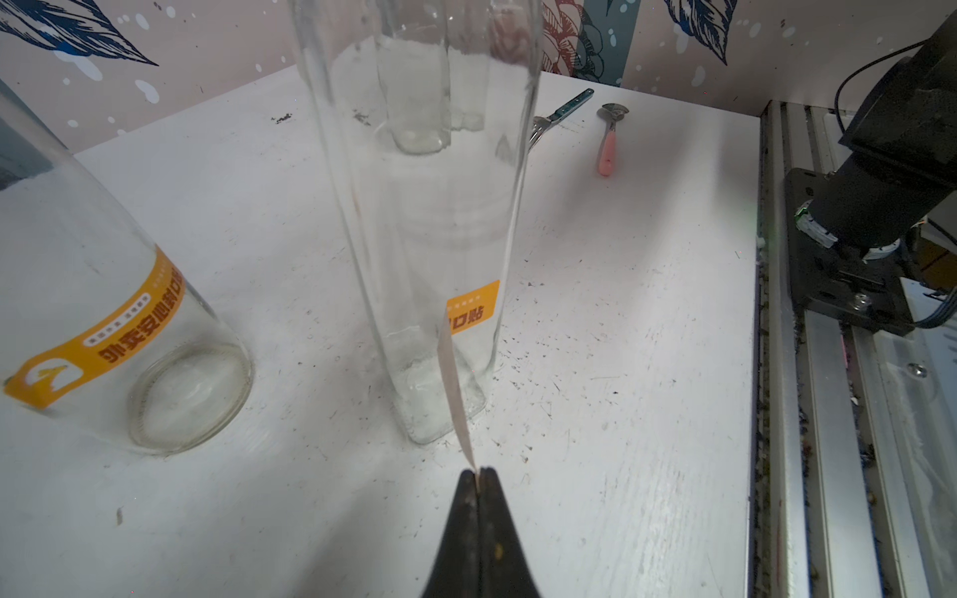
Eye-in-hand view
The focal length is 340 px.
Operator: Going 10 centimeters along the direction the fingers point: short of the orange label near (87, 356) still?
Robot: Nope.
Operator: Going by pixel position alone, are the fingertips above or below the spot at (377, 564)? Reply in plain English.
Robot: In the camera image, the fingertips are above the spot at (377, 564).
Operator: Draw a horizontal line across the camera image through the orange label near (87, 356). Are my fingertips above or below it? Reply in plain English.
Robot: In the camera image, the fingertips are below the orange label near (87, 356).
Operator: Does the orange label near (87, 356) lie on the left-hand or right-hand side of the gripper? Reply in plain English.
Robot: With respect to the fingers, the orange label near (87, 356) is located on the left.
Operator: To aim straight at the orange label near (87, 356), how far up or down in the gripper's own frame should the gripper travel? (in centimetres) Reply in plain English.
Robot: Seen from the wrist camera, the orange label near (87, 356) sits off the gripper axis vertically, at 0.9 centimeters up.
